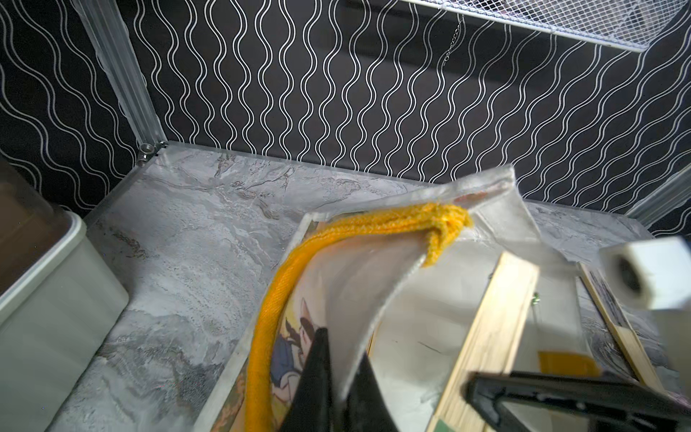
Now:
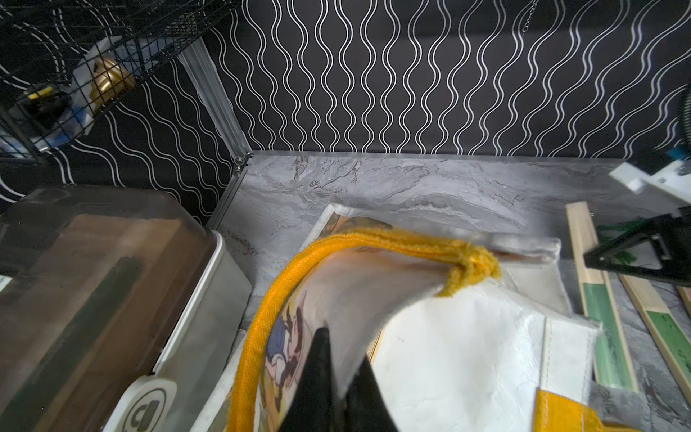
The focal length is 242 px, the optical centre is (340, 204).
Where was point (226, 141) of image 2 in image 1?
[132, 122]
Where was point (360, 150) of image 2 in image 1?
[294, 158]
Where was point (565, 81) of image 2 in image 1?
[474, 123]
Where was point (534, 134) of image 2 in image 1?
[451, 166]
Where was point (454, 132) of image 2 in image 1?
[385, 153]
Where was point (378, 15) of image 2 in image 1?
[322, 23]
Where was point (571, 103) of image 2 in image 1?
[478, 143]
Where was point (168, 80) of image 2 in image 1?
[50, 26]
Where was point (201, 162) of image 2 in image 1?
[87, 138]
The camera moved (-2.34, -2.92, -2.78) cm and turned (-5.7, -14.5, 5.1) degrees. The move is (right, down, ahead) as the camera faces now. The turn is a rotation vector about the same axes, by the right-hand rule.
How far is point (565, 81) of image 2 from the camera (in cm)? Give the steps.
Match in image 1: (474, 123)
Lens distortion: small, but non-square pixels can throw off triangulation
Depth: about 41.7 cm
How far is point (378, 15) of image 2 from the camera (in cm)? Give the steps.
Match in image 1: (322, 23)
Lens distortion: small, but non-square pixels can throw off triangulation
Depth: about 39.8 cm
